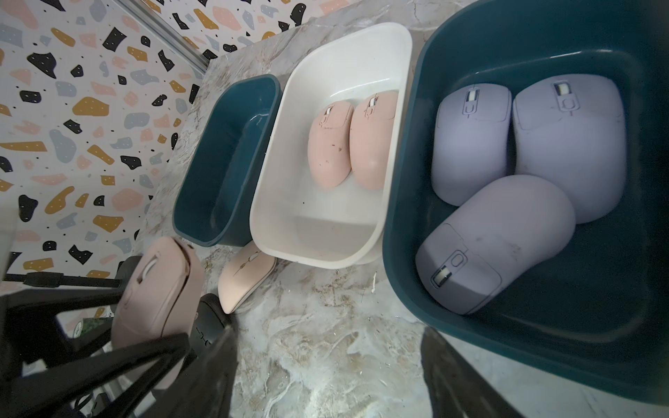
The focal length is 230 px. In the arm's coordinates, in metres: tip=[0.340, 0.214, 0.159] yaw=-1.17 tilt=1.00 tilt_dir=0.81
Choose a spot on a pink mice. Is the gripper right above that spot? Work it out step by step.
Pink mice: at (373, 119)
Going straight down, the gripper lands at: (415, 331)
Error right in the image ≈ -0.007 m
Error up in the image ≈ 0.189 m
Image right, in the arm's axes = (cos(yaw), sin(yaw)) = (cos(-1.17), sin(-1.17)) = (0.390, -0.921)
Image up, in the arm's axes = (-sin(yaw), cos(yaw)) = (0.921, 0.390)
Move = error right × image right + error up × image up = -0.007 × (0.390, -0.921) + 0.189 × (0.921, 0.390) = (0.171, 0.080) m
Target = tip + move = (0.340, 0.214) + (0.171, 0.080) = (0.511, 0.294) m
Distance to move = √(0.171² + 0.080²) = 0.189 m
Lined up (within 0.02 m)? 0.189 ≥ 0.02, so no
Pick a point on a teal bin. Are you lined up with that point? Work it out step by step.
Teal bin: at (579, 319)
Going straight down, the gripper lands at: (415, 331)
Error right in the image ≈ 0.108 m
Error up in the image ≈ 0.010 m
Image right, in the arm's axes = (cos(yaw), sin(yaw)) = (cos(-1.17), sin(-1.17)) = (0.390, -0.921)
Image up, in the arm's axes = (-sin(yaw), cos(yaw)) = (0.921, 0.390)
Move = error right × image right + error up × image up = 0.108 × (0.390, -0.921) + 0.010 × (0.921, 0.390) = (0.051, -0.096) m
Target = tip + move = (0.340, 0.214) + (0.051, -0.096) = (0.391, 0.118) m
Distance to move = √(0.051² + (-0.096)²) = 0.109 m
Lined up (within 0.02 m)? 0.109 ≥ 0.02, so no
